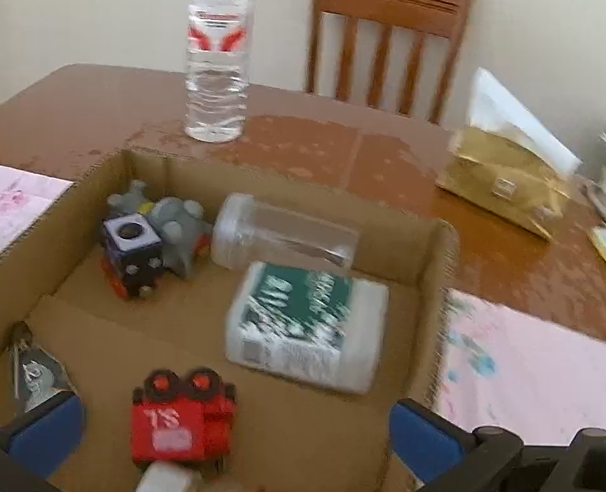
camera depth of the spot at pixel (294, 27) = 117.5 cm.
camera depth of the spot at pixel (545, 436) = 27.4 cm.
camera depth of the spot at pixel (225, 267) = 33.4 cm.
camera depth of the spot at pixel (485, 417) = 28.1 cm.
camera depth of the spot at pixel (182, 439) = 20.5 cm.
camera depth of the spot at pixel (274, 107) = 57.1 cm.
